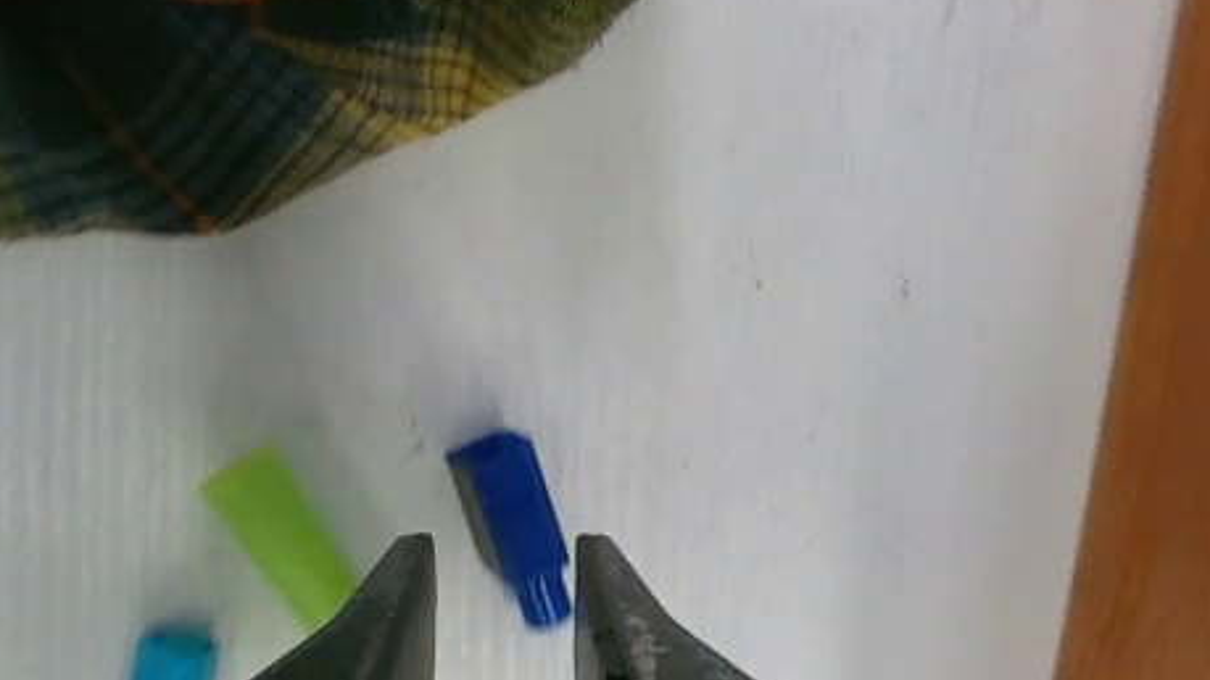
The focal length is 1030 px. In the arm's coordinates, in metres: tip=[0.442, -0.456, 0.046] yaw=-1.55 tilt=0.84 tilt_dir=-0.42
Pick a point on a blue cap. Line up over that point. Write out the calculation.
Blue cap: at (499, 481)
Spot straight below the gripper: (452, 529)
Error right in the picture ≈ 0.007 m
Error up in the picture ≈ 0.008 m
Picture right, in the arm's axes = (cos(yaw), sin(yaw)) = (cos(-1.55), sin(-1.55)) = (0.021, -1.000)
Picture up, in the arm's axes = (-sin(yaw), cos(yaw)) = (1.000, 0.021)
Move = error right × picture right + error up × picture up = 0.007 × (0.021, -1.000) + 0.008 × (1.000, 0.021) = (0.008, -0.007) m
New position = tip + move = (0.442, -0.456) + (0.008, -0.007) = (0.450, -0.463) m
Length of the move = √(0.008² + (-0.007)²) = 0.011 m
Lined up already (within 0.02 m)? 0.011 < 0.02, so yes
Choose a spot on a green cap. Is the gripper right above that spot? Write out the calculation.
Green cap: at (254, 491)
Spot straight below the gripper: (452, 529)
Error right in the picture ≈ -0.033 m
Error up in the picture ≈ 0.011 m
Picture right, in the arm's axes = (cos(yaw), sin(yaw)) = (cos(-1.55), sin(-1.55)) = (0.021, -1.000)
Picture up, in the arm's axes = (-sin(yaw), cos(yaw)) = (1.000, 0.021)
Move = error right × picture right + error up × picture up = -0.033 × (0.021, -1.000) + 0.011 × (1.000, 0.021) = (0.010, 0.033) m
New position = tip + move = (0.442, -0.456) + (0.010, 0.033) = (0.452, -0.423) m
Length of the move = √(0.010² + 0.033²) = 0.034 m
Lined up (within 0.02 m)? 0.034 ≥ 0.02, so no
